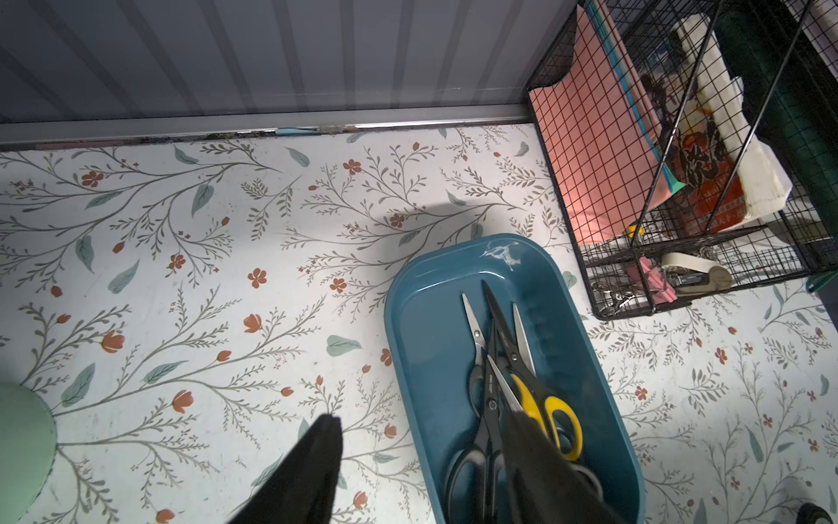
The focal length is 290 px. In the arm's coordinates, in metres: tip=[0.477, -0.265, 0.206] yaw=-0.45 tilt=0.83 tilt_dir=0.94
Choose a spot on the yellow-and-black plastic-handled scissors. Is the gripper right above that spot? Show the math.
Yellow-and-black plastic-handled scissors: at (539, 402)
Going straight down, the gripper lands at: (380, 393)
Gap right in the image ≈ 0.143 m
Gap up in the image ≈ -0.009 m
Image right, in the arm's axes = (cos(yaw), sin(yaw)) = (cos(-0.45), sin(-0.45)) = (0.900, -0.435)
Image up, in the arm's axes = (-sin(yaw), cos(yaw)) = (0.435, 0.900)
Move = gap right × image right + gap up × image up = 0.143 × (0.900, -0.435) + (-0.009) × (0.435, 0.900) = (0.125, -0.070) m
New position = tip + move = (0.477, -0.265) + (0.125, -0.070) = (0.602, -0.335) m
Length of the move = √(0.125² + (-0.070)²) = 0.143 m
Lined up (within 0.02 m)? 0.143 ≥ 0.02, so no
